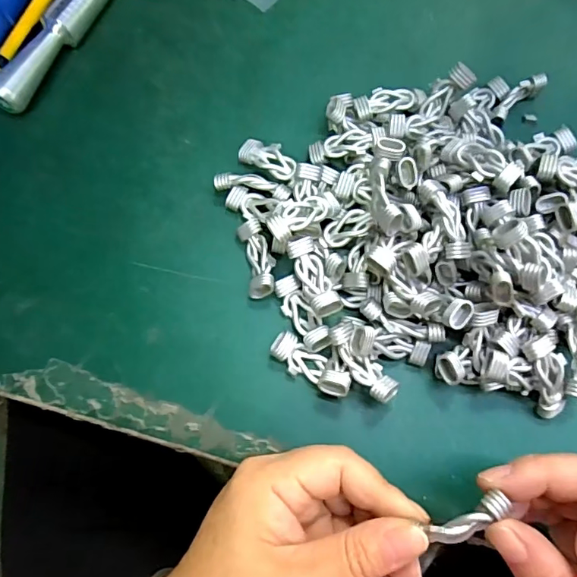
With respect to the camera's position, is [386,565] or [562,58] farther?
[562,58]

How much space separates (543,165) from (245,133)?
176mm

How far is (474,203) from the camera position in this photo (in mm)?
267

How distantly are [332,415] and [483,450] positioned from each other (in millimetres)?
79

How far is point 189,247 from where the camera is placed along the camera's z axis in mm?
288

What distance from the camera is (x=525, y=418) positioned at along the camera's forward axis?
25.5cm

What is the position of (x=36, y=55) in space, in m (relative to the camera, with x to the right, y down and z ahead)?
(-0.154, -0.143, 0.303)

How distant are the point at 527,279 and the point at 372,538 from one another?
5.45 inches

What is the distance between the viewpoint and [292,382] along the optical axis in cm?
26.2

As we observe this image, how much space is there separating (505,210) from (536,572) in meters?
0.165

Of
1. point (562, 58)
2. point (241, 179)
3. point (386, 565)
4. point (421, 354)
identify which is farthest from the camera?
point (562, 58)

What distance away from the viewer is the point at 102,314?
279 millimetres

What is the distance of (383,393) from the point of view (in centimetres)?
23.7

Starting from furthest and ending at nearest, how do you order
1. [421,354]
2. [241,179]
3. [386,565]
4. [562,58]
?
[562,58] > [241,179] > [421,354] > [386,565]

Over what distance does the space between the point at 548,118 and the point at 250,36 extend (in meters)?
0.203

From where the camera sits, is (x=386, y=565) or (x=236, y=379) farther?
(x=236, y=379)

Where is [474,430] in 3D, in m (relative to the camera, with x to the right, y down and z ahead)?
(0.097, 0.074, 0.253)

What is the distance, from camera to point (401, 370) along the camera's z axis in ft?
0.864

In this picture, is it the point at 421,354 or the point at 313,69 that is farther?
the point at 313,69

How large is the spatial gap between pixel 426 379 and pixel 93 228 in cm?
21.1

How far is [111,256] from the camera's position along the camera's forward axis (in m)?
0.287

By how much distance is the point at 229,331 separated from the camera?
27.3cm

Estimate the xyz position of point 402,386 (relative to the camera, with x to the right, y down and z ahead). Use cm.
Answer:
(6.1, 5.2, 26.0)
